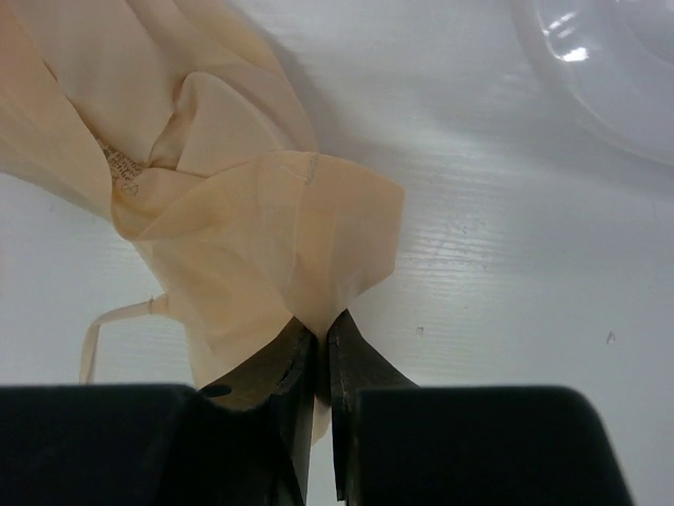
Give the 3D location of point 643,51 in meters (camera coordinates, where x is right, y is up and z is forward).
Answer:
(0.116, 0.078, 0.157)

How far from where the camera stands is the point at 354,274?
0.433ft

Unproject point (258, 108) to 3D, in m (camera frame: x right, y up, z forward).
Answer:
(-0.031, 0.057, 0.160)

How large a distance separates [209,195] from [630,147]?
0.17m

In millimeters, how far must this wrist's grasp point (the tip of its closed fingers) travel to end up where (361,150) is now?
72

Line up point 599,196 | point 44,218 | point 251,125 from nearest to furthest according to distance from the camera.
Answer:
point 251,125, point 599,196, point 44,218

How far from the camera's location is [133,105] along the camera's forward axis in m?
0.16

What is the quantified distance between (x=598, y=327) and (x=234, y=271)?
6.88 inches

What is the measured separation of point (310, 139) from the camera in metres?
0.17

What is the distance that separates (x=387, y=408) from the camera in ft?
0.11

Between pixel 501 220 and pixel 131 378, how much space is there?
21.3 cm

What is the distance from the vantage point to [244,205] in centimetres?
15.8

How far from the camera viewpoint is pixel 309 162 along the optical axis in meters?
0.13

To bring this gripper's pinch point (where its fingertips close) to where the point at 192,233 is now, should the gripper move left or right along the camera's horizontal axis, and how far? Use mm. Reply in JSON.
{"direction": "left", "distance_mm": 56}

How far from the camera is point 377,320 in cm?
20.8

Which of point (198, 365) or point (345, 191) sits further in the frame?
point (198, 365)

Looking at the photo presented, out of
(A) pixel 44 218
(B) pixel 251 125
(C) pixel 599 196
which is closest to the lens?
(B) pixel 251 125

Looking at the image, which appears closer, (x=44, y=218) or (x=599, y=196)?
(x=599, y=196)

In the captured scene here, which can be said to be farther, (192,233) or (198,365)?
(198,365)

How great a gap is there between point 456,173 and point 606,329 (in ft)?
0.36

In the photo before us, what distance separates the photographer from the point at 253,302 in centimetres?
17.5

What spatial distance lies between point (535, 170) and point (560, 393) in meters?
0.16

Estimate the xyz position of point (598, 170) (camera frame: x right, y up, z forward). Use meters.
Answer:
(0.110, 0.036, 0.174)

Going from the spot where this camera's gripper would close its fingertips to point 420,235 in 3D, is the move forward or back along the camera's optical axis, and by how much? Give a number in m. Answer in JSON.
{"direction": "forward", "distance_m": 0.041}

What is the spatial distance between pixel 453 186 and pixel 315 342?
0.11 metres

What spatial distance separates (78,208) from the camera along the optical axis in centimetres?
19.6

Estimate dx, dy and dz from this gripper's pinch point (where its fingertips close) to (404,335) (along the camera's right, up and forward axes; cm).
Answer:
(3.8, -2.1, 6.1)
